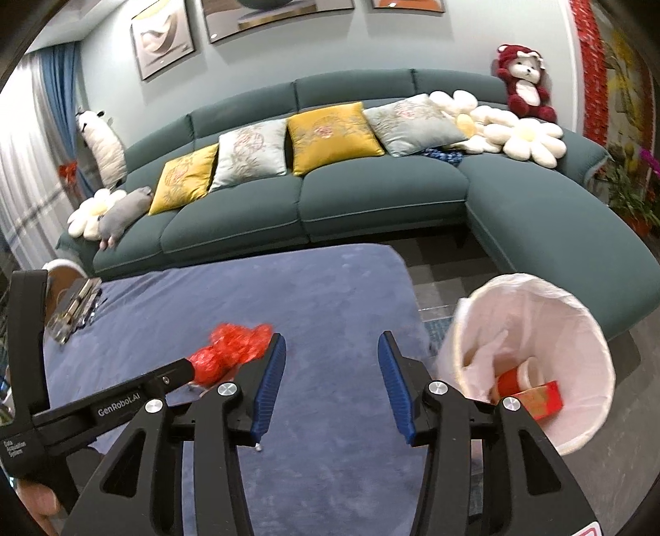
What depth does the camera see the point at 318,482 at? Reply in plain English. Answer: The point at 318,482 sits about 0.228 m away.
What's the depth to the point at 447,151? Reply in plain English. Answer: Estimated at 1.053 m.
camera distance: the point at 425,203 less than the point at 337,151? Return a boolean. Answer: True
Report the point-to-point distance between the point at 318,482 and the point at 443,148. Reply in plain English. Answer: I get 1.339 m.
What distance is there between the point at 447,151 and the point at 425,203? Reply in plain English. Answer: That's roughly 0.406 m.
Assess if the point at 498,132 is at a larger distance from the camera than the point at 292,427. Return a boolean. Answer: True
how far away is the point at 443,148 from the camera in this shot
Reply in plain English. Answer: I'd say 1.063 m.
